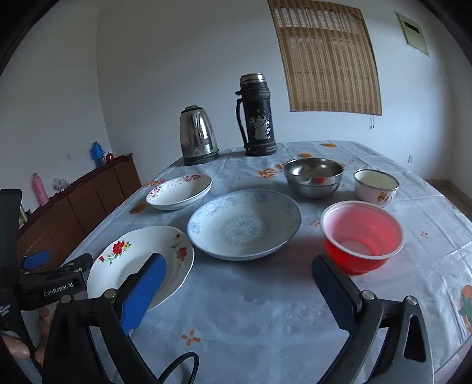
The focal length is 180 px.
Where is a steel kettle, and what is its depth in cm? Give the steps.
Location: (197, 136)
Edges: (179, 138), (213, 131)
Size in pixels = √((213 - 179)² + (138 - 131)²) = 35 px
Physical size ≈ 14.6 cm
Depth = focal length × physical size / size in pixels = 180 × 14.6 / 35 = 75.1 cm
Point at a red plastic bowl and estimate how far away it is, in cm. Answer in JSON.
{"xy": [362, 236], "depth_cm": 21.8}
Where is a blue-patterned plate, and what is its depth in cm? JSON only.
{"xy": [244, 224], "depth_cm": 30.6}
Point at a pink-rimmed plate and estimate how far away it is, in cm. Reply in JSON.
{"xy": [180, 192], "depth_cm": 48.3}
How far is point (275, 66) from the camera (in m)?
1.495
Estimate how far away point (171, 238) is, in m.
0.270
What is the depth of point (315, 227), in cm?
27.5
